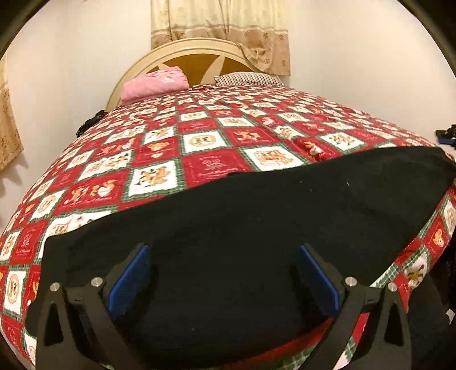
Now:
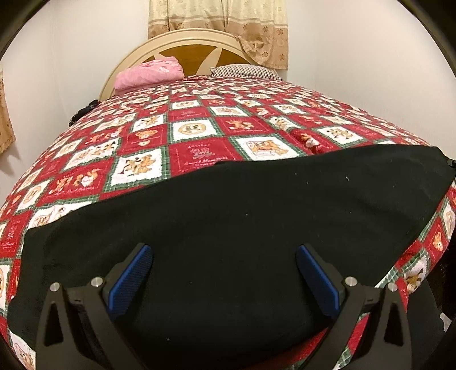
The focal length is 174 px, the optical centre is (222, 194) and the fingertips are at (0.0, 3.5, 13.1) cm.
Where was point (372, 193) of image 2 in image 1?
[372, 196]
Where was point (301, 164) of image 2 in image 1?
[305, 171]
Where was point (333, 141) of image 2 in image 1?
[336, 148]
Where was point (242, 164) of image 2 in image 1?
[251, 174]
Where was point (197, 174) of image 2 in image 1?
[210, 185]
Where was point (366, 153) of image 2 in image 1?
[367, 158]
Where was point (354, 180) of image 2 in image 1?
[355, 184]
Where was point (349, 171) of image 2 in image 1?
[350, 176]
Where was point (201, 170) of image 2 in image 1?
[214, 181]
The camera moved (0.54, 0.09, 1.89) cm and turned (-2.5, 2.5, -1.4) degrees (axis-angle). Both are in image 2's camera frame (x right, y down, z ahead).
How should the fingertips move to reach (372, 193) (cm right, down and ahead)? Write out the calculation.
Match in image 1: (372, 196)
Lens distortion: too large to triangulate
Depth ≈ 13.8 cm
Right of the camera ≈ 16.4 cm
Down from the camera ≈ -0.2 cm
From the fingertips = (right, down, depth) - fingertips = (16.4, -0.2, 13.8) - (0.0, 3.5, 13.1) = (16.4, -3.7, 0.7) cm
Is that point where the fingertips would close? no
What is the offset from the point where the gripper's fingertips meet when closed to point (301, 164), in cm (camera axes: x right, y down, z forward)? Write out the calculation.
Match in image 1: (305, 171)
Lens distortion: small
Without the rotation = (305, 171) rotated by (2.5, -2.5, 1.4) degrees = (297, 166)
Disparity in x = 297 - 301 = -4 px, too small to triangulate
Depth ≈ 17.6 cm
Right of the camera ≈ 8.7 cm
Down from the camera ≈ -3.4 cm
From the fingertips = (right, down, depth) - fingertips = (8.7, -3.4, 17.6) - (0.0, 3.5, 13.1) = (8.7, -6.9, 4.5) cm
Is that point where the fingertips would close? no
